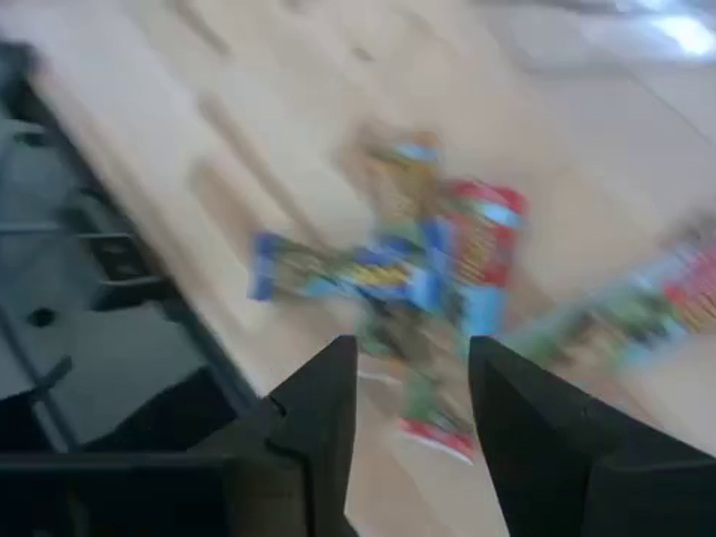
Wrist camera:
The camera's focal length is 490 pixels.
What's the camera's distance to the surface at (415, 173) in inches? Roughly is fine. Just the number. 10
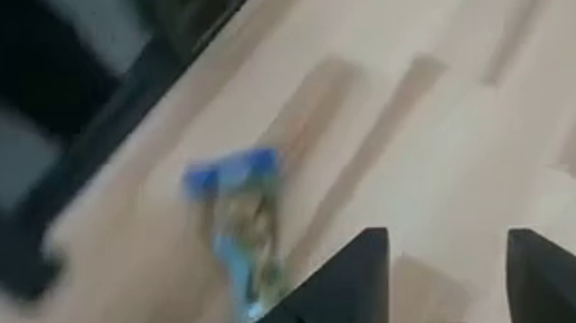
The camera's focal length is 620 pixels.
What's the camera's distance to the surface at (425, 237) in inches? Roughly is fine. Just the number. 11
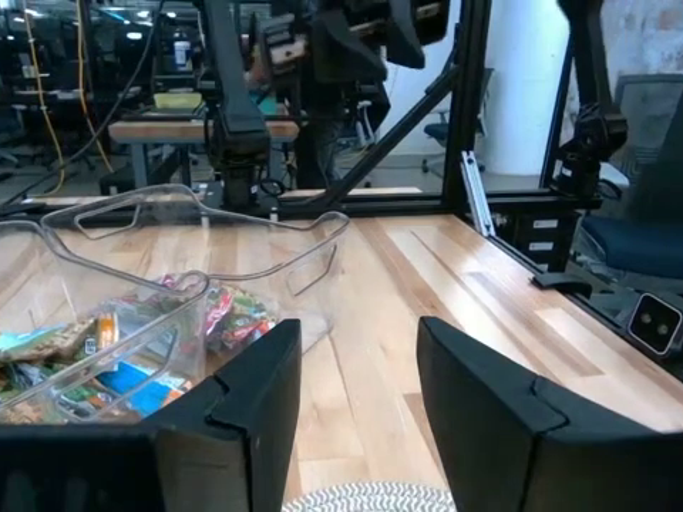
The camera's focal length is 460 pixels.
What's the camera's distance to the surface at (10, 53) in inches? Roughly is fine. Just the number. 140
